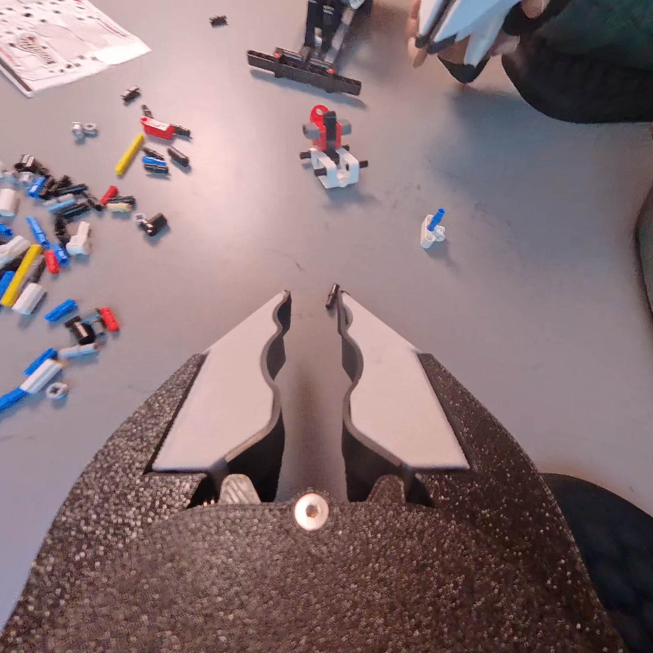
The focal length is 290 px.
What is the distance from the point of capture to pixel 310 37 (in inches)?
10.25

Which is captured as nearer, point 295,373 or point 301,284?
point 295,373

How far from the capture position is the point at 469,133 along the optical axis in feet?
0.85

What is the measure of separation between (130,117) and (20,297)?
0.528ft

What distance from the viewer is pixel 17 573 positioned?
0.12 meters

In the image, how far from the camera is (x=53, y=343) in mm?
153

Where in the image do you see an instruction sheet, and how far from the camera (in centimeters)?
(48,29), 24.4 centimeters

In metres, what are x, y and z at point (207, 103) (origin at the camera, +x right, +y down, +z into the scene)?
(-0.098, -0.182, 0.237)

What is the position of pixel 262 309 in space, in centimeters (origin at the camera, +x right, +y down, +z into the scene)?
(-2.6, -0.7, 11.9)

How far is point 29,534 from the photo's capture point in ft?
0.40

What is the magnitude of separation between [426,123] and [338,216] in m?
0.14

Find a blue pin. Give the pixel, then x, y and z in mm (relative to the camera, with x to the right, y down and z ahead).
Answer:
(432, 228), at (72, -66, 201)

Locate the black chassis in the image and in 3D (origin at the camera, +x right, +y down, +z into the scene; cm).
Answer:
(303, 65), at (-2.0, -22.5, 25.3)

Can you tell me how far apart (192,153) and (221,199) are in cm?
4.9

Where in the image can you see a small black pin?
[331, 296]

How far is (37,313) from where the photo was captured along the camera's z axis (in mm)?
158

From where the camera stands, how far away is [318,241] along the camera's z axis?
0.650 ft

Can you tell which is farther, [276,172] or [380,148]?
[380,148]

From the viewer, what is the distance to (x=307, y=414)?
0.15m

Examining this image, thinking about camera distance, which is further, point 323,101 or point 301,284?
point 323,101

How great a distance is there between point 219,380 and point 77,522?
0.133 ft
